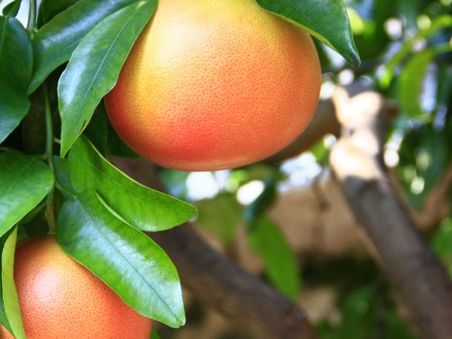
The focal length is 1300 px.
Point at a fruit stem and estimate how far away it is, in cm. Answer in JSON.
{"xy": [51, 160], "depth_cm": 69.2}
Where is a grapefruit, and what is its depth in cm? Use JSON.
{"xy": [215, 81], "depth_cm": 66.4}
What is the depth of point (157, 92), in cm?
66.9
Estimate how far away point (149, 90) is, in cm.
67.2
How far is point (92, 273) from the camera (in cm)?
67.7
